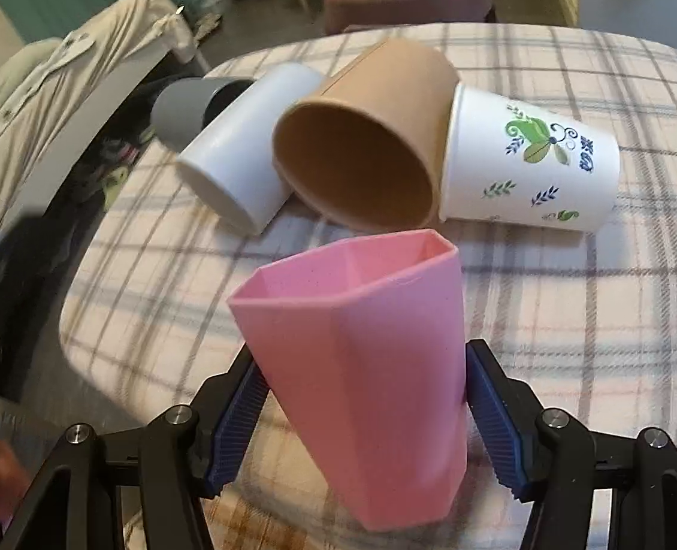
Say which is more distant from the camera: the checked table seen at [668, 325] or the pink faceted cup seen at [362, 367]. Probably the checked table.
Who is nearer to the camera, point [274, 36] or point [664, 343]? Point [664, 343] sits closer.
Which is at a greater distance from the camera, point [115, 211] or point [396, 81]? I think point [115, 211].
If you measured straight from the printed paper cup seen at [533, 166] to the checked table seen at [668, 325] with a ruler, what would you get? Looks like 10.9 centimetres.
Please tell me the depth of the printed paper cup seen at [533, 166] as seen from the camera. The camera is 13.4 centimetres from the printed paper cup seen at [533, 166].
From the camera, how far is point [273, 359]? That's 8.9 centimetres.
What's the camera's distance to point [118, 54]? 109.4 centimetres from the camera.
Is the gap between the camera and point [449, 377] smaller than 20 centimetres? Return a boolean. True
